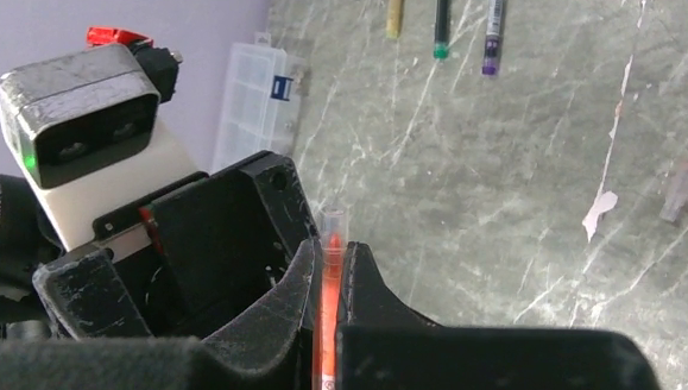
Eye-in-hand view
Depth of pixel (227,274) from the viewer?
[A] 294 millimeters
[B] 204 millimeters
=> B
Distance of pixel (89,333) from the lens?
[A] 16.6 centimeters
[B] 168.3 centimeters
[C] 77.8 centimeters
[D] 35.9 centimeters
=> A
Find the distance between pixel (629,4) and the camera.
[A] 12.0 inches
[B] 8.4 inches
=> A
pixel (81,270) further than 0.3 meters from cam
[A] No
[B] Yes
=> A
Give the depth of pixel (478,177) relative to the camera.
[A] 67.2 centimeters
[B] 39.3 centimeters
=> B
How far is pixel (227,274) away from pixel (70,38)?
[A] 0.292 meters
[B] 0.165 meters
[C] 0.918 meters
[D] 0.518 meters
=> D
